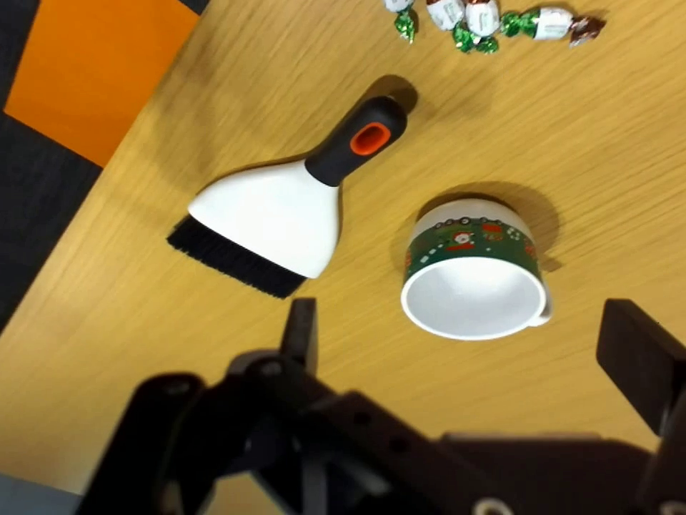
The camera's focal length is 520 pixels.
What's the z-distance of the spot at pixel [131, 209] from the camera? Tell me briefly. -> The distance from the camera to the spot at pixel [131, 209] is 0.534 metres.
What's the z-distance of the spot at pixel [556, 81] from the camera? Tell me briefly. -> The distance from the camera to the spot at pixel [556, 81] is 0.378 metres.
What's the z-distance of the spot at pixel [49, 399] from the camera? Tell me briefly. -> The distance from the camera to the spot at pixel [49, 399] is 0.956 metres.
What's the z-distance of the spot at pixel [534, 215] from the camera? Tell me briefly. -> The distance from the camera to the spot at pixel [534, 215] is 0.478 metres.
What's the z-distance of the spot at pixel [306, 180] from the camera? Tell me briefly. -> The distance from the camera to the spot at pixel [306, 180] is 0.450 metres.
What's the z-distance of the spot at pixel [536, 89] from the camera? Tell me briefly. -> The distance from the camera to the spot at pixel [536, 89] is 0.384 metres.
